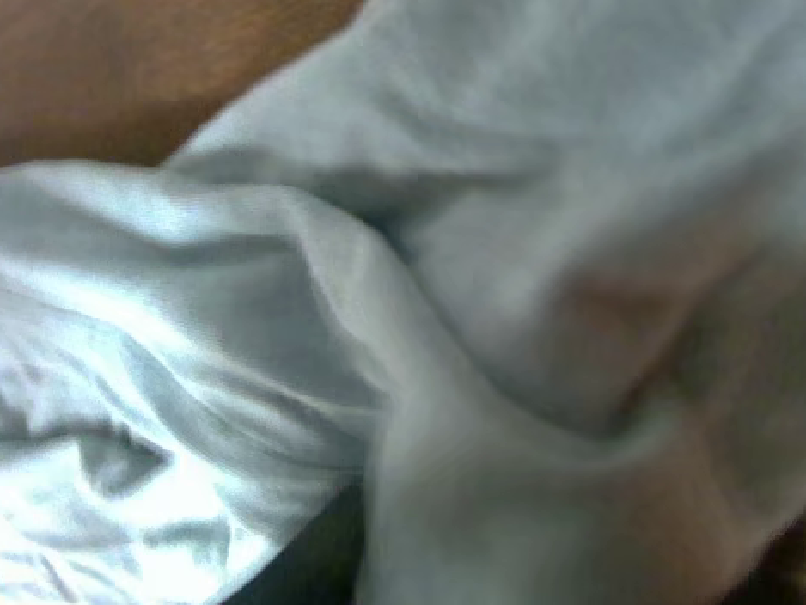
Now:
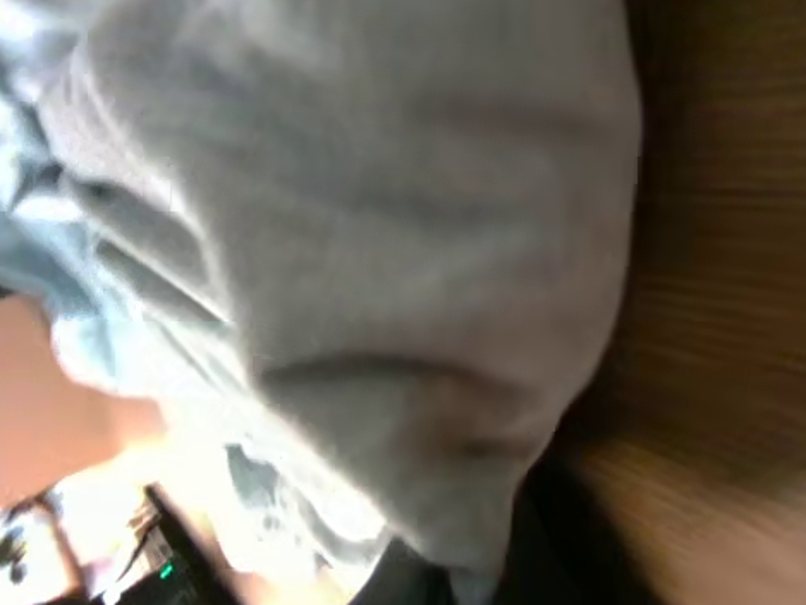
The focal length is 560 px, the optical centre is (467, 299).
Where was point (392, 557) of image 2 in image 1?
on the gripper
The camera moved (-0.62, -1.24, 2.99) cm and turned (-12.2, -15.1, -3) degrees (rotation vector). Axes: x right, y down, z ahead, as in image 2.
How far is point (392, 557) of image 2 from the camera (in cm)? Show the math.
Match in image 1: it moves with the camera, so can't triangulate
Depth ≈ 6.4 cm
